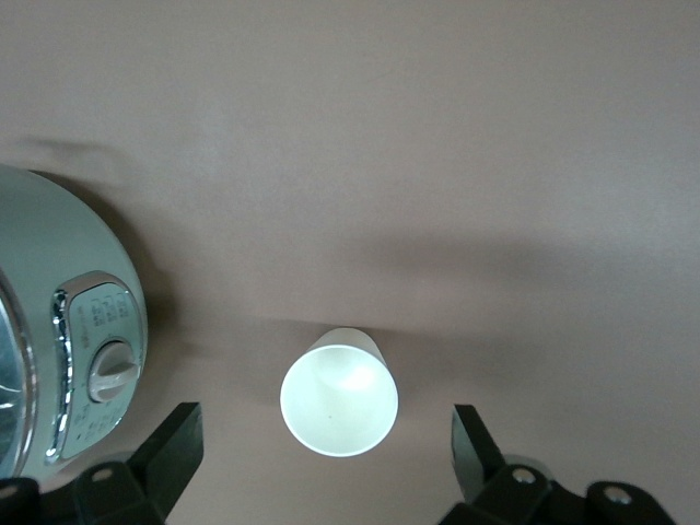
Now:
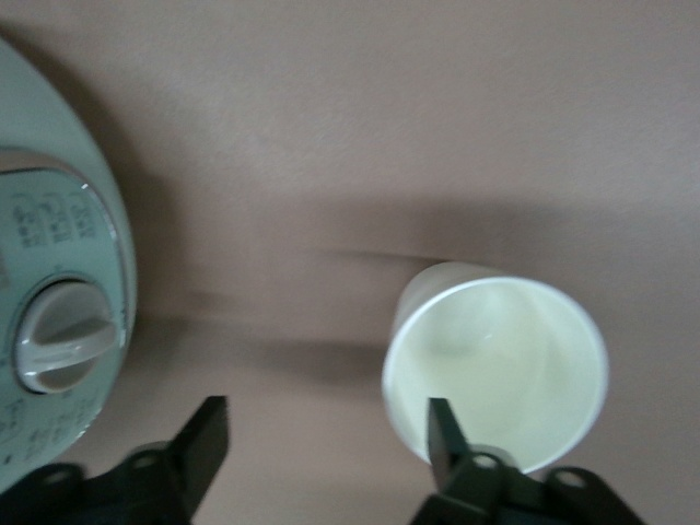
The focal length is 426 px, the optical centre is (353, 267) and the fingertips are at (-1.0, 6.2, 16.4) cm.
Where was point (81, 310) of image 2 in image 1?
[119, 357]
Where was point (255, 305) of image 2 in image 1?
[222, 351]
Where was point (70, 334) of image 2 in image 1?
[114, 370]
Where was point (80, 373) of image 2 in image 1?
[116, 392]
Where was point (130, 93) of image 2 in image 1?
[148, 220]
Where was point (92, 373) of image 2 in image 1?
[122, 392]
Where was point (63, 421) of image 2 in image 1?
[105, 419]
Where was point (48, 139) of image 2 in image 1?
[106, 263]
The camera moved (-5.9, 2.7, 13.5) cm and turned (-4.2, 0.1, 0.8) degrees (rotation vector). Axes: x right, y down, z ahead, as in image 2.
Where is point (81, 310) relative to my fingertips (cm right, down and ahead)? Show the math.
Match in image 1: (119, 357)
Lens distortion: small
Without the rotation = (119, 357) rotated by (4.2, -0.1, -0.8) degrees = (122, 328)
Parallax in x = 122 - 81 = 41 px
Pixels from centre = 122 - 353 = -231 px
Depth = (focal length × move right - pixels from centre × move ahead) / parallax = (426 × (-5.9) - (-231) × 13.5) / 41 = (-2513.4 - (-3118.5)) / 41 = 605.1 / 41 = 14.8 cm
Right of the camera = (x - centre x) × depth / focal length = (81 - 353) × 14.8 / 426 = -9.4 cm
Down from the camera = (y - centre y) × depth / focal length = (310 - 267) × 14.8 / 426 = 1.5 cm
From the fingertips = (right, down, depth) - fingertips = (-9.4, 1.5, 14.8) - (-1.0, 6.2, 16.4) = (-8.4, -4.7, -1.6) cm
Between the fingers? no
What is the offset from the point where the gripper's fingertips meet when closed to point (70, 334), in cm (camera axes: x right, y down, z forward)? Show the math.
Match in image 1: (114, 370)
Lens distortion: small
Without the rotation = (114, 370) rotated by (4.2, -0.1, -0.8) degrees = (118, 341)
Parallax in x = 118 - 70 = 48 px
Pixels from centre = 118 - 353 = -235 px
Depth = (focal length × move right - pixels from centre × move ahead) / parallax = (426 × (-5.9) - (-235) × 13.5) / 48 = (-2513.4 - (-3172.5)) / 48 = 659.1 / 48 = 13.7 cm
Right of the camera = (x - centre x) × depth / focal length = (70 - 353) × 13.7 / 426 = -9.1 cm
Down from the camera = (y - centre y) × depth / focal length = (334 - 267) × 13.7 / 426 = 2.2 cm
From the fingertips = (right, down, depth) - fingertips = (-9.1, 2.2, 13.7) - (-1.0, 6.2, 16.4) = (-8.1, -4.0, -2.7) cm
Between the fingers? no
